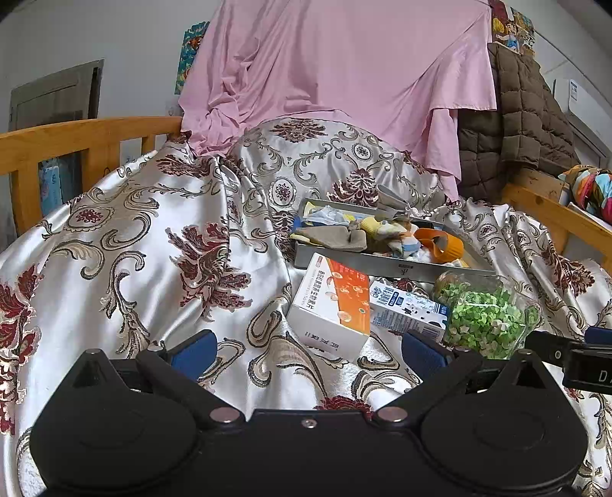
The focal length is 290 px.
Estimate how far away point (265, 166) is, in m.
0.66
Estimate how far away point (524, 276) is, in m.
0.44
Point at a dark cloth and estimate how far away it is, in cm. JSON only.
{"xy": [528, 130], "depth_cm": 61.5}
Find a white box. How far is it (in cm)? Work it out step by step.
Position in the image: (328, 316)
Edge pixels: (297, 292), (369, 324)
Size in pixels = √((369 − 297)² + (324 − 292)²) = 79 px
True size ≈ 7.4 cm
Depth = focal length × true size ÷ size in pixels = 290 × 7.4 ÷ 79 = 27.2 cm
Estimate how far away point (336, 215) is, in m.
0.50
